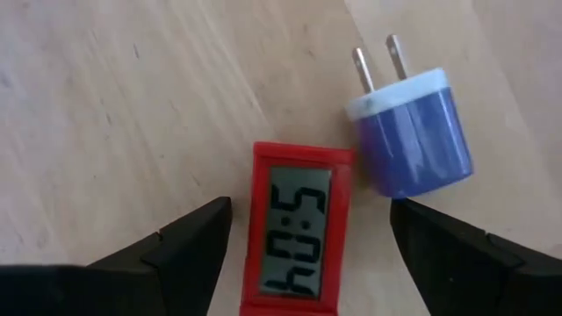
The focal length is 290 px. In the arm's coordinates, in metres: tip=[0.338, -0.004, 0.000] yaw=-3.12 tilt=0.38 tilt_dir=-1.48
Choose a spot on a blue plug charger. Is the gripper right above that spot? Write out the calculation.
Blue plug charger: at (408, 132)
Going straight down, the gripper lands at: (310, 206)
Gap right in the image ≈ 0.029 m
Gap up in the image ≈ 0.026 m
Image right, in the arm's axes = (cos(yaw), sin(yaw)) = (cos(-3.12), sin(-3.12)) = (-1.000, -0.022)
Image up, in the arm's axes = (-sin(yaw), cos(yaw)) = (0.022, -1.000)
Move = gap right × image right + gap up × image up = 0.029 × (-1.000, -0.022) + 0.026 × (0.022, -1.000) = (-0.028, -0.027) m
New position = tip + move = (0.338, -0.004) + (-0.028, -0.027) = (0.310, -0.031) m
Length of the move = √((-0.028)² + (-0.027)²) = 0.039 m
Lined up (within 0.02 m)? 0.039 ≥ 0.02, so no
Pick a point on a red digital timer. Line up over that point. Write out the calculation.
Red digital timer: at (294, 237)
Going straight down, the gripper lands at: (310, 206)
Gap right in the image ≈ -0.006 m
Gap up in the image ≈ -0.010 m
Image right, in the arm's axes = (cos(yaw), sin(yaw)) = (cos(-3.12), sin(-3.12)) = (-1.000, -0.022)
Image up, in the arm's axes = (-sin(yaw), cos(yaw)) = (0.022, -1.000)
Move = gap right × image right + gap up × image up = -0.006 × (-1.000, -0.022) + (-0.010) × (0.022, -1.000) = (0.006, 0.010) m
New position = tip + move = (0.338, -0.004) + (0.006, 0.010) = (0.344, 0.006) m
Length of the move = √(0.006² + 0.010²) = 0.012 m
Already lined up (within 0.02 m)? 0.012 < 0.02, so yes
